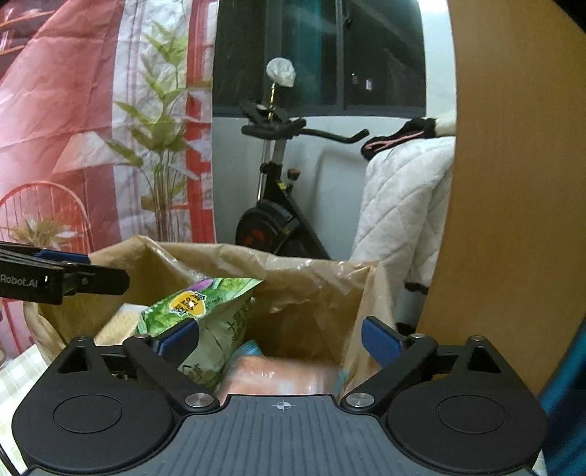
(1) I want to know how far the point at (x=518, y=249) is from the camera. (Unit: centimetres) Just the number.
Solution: 32.1
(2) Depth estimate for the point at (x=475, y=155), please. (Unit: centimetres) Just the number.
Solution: 34.2
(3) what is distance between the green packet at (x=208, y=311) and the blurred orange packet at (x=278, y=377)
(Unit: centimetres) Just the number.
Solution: 8.4
